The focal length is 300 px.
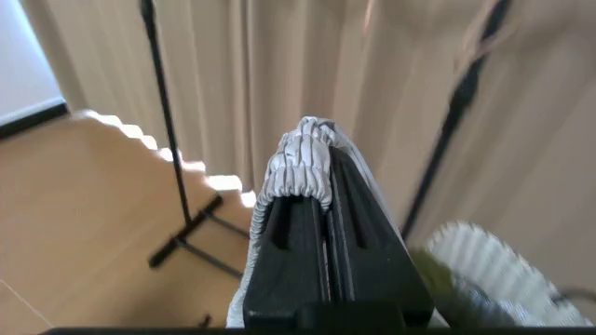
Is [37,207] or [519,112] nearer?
[519,112]

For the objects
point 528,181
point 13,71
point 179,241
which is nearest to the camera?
point 528,181

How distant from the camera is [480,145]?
803 millimetres

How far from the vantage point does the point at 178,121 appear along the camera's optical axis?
1.241 m

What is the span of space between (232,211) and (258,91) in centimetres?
50.3

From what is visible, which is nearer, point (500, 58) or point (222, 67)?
point (500, 58)

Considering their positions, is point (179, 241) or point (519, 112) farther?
point (179, 241)

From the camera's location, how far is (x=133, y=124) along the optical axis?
136.3 centimetres

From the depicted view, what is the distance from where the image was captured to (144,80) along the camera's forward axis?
45.23 inches

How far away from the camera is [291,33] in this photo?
0.817 m

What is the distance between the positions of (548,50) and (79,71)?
1596mm

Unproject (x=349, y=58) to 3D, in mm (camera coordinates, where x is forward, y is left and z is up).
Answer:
(802, -140, 298)

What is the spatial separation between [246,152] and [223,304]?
21.28 inches

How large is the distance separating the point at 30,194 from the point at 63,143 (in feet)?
1.067

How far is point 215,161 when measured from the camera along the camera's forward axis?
1243 millimetres

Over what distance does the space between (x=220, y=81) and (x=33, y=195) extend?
96.0 centimetres

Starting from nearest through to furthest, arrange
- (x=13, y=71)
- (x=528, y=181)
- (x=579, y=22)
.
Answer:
(x=579, y=22)
(x=528, y=181)
(x=13, y=71)

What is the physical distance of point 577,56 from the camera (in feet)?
2.025

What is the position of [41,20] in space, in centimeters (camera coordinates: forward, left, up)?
(116.1, 99.8, 58.4)

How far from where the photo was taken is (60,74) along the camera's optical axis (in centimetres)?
133.8

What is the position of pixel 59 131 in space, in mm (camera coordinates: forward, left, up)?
(1537, 1227, 199)

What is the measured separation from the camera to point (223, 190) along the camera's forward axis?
1287mm

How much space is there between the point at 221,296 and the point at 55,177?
3.182ft
